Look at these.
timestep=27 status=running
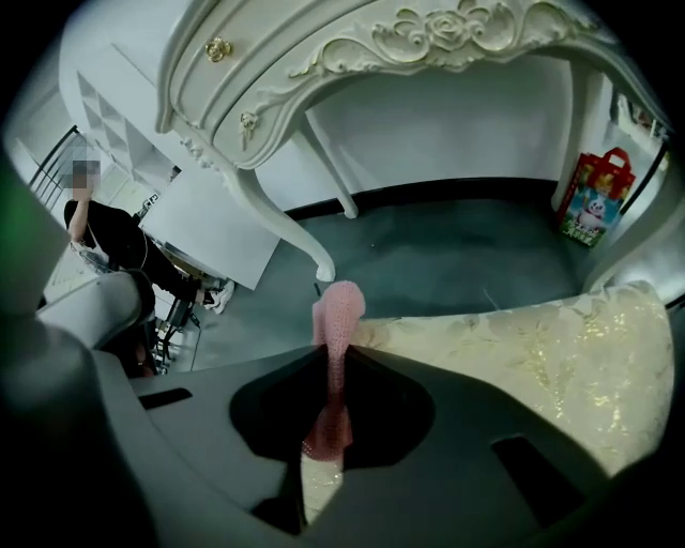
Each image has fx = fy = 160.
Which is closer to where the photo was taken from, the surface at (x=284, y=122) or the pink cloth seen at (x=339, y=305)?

The pink cloth seen at (x=339, y=305)

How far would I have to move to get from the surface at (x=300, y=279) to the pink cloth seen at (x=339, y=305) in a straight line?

746 millimeters

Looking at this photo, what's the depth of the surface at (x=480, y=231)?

489 millimeters

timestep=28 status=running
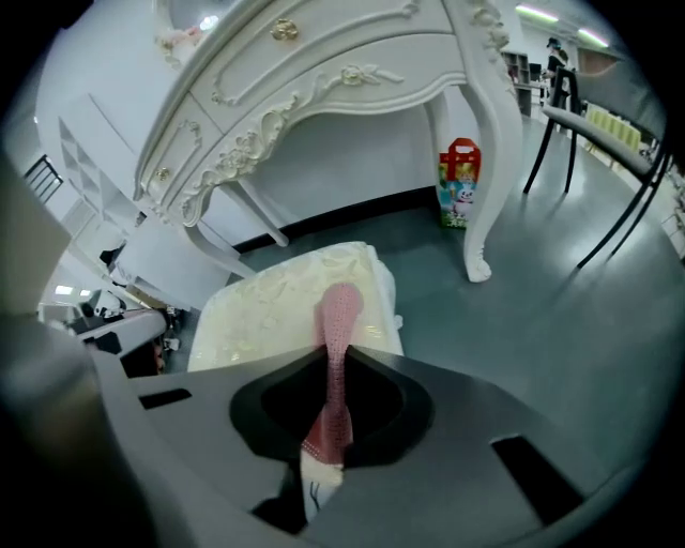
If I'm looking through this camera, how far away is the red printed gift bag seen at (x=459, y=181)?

422 millimeters

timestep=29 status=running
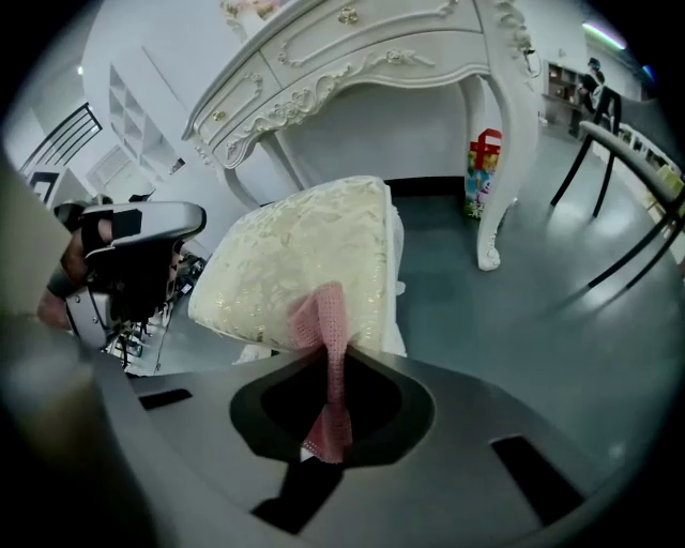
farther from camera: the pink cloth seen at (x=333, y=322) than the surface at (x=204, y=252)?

No

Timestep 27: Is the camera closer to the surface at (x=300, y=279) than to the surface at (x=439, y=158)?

No

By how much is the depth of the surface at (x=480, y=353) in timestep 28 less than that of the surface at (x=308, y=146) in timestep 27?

159 millimeters

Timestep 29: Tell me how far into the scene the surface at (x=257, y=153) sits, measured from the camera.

848 millimeters

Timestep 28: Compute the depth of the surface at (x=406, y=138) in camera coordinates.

499 millimeters

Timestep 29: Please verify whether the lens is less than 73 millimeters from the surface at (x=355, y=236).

No

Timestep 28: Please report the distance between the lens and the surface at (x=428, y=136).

472 millimeters

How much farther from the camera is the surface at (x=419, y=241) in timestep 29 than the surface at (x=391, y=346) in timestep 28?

495 millimeters

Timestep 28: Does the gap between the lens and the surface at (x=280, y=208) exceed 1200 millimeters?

No

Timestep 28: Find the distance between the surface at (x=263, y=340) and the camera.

153 millimeters

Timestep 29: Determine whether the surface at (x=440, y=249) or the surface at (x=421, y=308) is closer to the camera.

The surface at (x=421, y=308)

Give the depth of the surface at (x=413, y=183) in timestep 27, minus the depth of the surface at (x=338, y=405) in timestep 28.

525 millimeters

